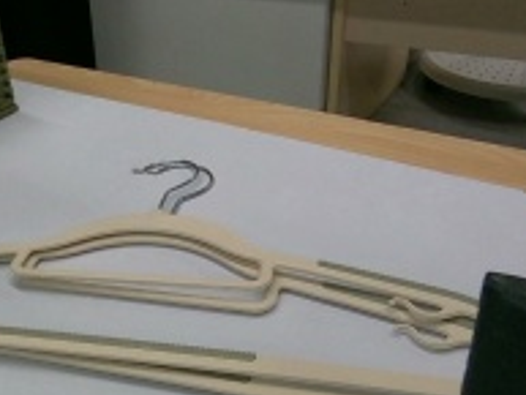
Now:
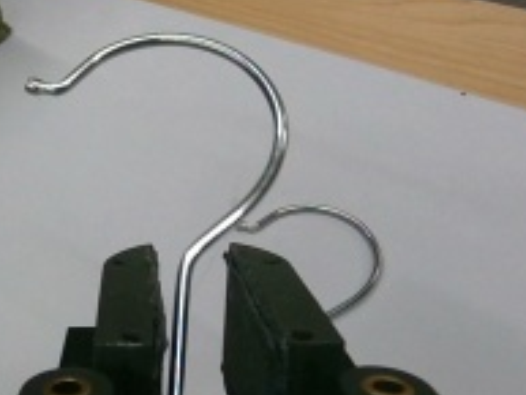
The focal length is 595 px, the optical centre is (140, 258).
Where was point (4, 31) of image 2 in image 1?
[14, 107]
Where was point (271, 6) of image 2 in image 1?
[169, 105]
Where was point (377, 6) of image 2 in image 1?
[226, 106]
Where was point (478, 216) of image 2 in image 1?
[246, 170]
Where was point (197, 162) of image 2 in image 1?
[117, 157]
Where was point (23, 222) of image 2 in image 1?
[23, 180]
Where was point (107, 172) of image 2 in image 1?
[70, 162]
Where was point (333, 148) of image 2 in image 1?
[185, 150]
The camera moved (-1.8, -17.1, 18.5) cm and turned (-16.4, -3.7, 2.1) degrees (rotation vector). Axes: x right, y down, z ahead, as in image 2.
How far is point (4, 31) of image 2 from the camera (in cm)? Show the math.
Match in image 1: (14, 107)
Lens distortion: small
Corrected for the turn = (14, 107) rotated by (16.4, 3.7, -2.1) degrees = (31, -86)
Parallax in y = -86 - 31 = -117 px
Pixels from centre = -86 - 258 = -344 px
Depth = (focal length * move down - pixels from centre * move ahead) / parallax = (595 * (-17.1) - (-344) * 18.5) / (-117) = (-10174.5 - (-6364)) / (-117) = -3810.5 / (-117) = 32.6 cm
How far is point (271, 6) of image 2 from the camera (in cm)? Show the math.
Match in image 1: (169, 105)
Lens distortion: small
Corrected for the turn = (169, 105) rotated by (16.4, 3.7, -2.1) degrees = (204, -100)
Parallax in y = -100 - 6 = -106 px
Pixels from centre = -100 - 258 = -358 px
Depth = (focal length * move down - pixels from centre * move ahead) / parallax = (595 * (-17.1) - (-358) * 18.5) / (-106) = (-10174.5 - (-6623)) / (-106) = -3551.5 / (-106) = 33.5 cm
